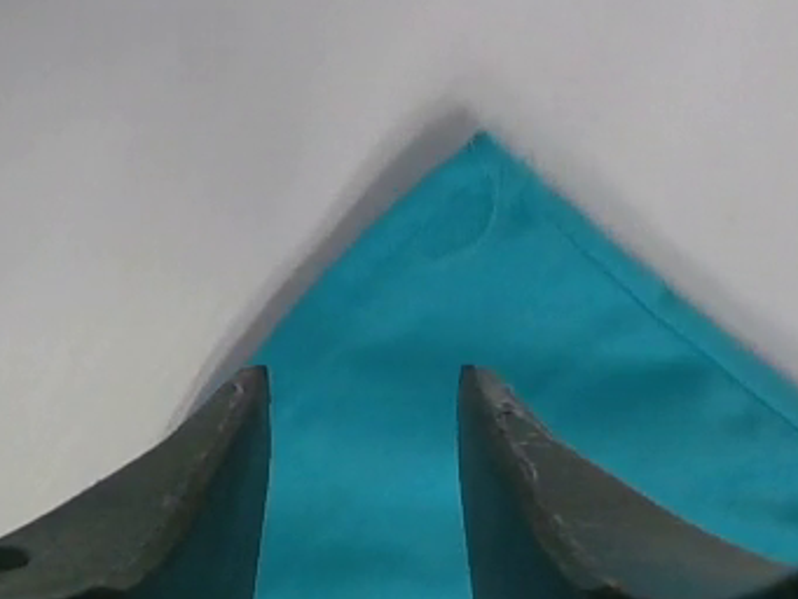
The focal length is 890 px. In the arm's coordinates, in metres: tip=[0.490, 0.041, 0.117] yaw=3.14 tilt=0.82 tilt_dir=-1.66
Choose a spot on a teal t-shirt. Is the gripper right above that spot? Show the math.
Teal t-shirt: at (555, 319)
Going straight down, the gripper lands at: (327, 329)
Gap right in the image ≈ 0.063 m
Gap up in the image ≈ 0.002 m
Image right, in the arm's axes = (cos(yaw), sin(yaw)) = (cos(3.14), sin(3.14)) = (-1.000, 0.002)
Image up, in the arm's axes = (-sin(yaw), cos(yaw)) = (-0.002, -1.000)
Move = gap right × image right + gap up × image up = 0.063 × (-1.000, 0.002) + 0.002 × (-0.002, -1.000) = (-0.063, -0.002) m
New position = tip + move = (0.490, 0.041) + (-0.063, -0.002) = (0.427, 0.039) m
Length of the move = √((-0.063)² + (-0.002)²) = 0.063 m
Lined up (within 0.02 m)? 0.063 ≥ 0.02, so no
